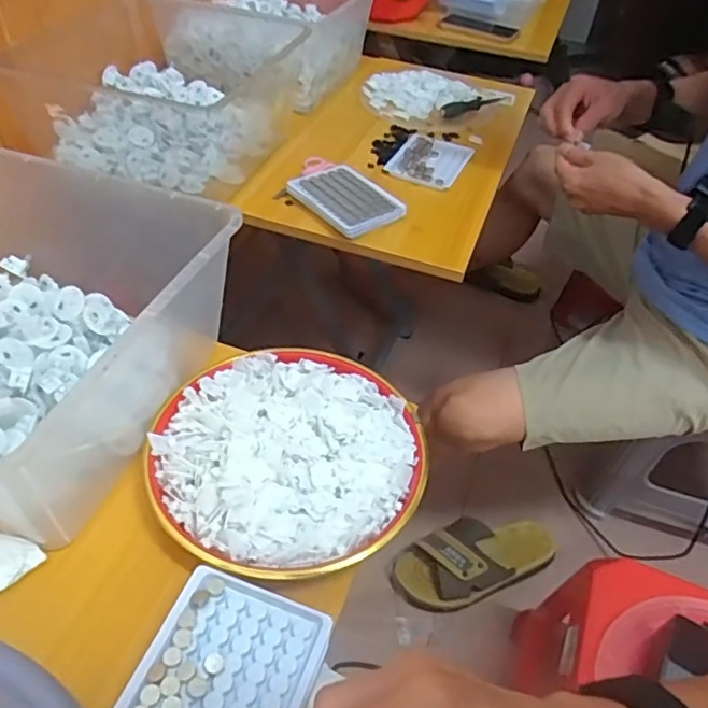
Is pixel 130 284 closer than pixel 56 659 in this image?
No

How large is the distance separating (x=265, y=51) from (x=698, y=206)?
2.037ft

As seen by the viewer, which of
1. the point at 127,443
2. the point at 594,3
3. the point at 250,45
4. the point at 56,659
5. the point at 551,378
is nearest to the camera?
the point at 56,659

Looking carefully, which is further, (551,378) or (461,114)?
(461,114)

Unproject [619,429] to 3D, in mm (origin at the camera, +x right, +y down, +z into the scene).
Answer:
(326, 93, 770)

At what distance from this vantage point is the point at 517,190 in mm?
1171

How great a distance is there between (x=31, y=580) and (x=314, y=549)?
198 millimetres

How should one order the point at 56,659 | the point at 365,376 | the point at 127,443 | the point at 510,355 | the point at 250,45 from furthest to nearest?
1. the point at 510,355
2. the point at 250,45
3. the point at 365,376
4. the point at 127,443
5. the point at 56,659

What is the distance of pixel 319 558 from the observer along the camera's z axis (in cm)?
43.0

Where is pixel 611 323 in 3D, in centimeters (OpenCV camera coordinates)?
(36.2, -4.3, 88.2)

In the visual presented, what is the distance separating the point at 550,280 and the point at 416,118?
1.974 feet

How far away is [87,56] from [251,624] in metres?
0.79

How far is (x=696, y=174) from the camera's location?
0.76 metres

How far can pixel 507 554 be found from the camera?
954mm

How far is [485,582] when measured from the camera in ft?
3.07

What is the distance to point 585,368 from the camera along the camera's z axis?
78.9cm

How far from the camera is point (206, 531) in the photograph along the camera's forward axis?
440mm

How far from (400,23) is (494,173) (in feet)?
1.79

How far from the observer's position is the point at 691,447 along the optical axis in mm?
921

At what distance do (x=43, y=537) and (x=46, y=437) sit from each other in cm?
7.5

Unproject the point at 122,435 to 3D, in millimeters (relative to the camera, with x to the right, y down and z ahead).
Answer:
(-187, 66, 500)

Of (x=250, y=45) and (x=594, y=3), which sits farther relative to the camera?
(x=594, y=3)

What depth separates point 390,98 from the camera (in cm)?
100.0
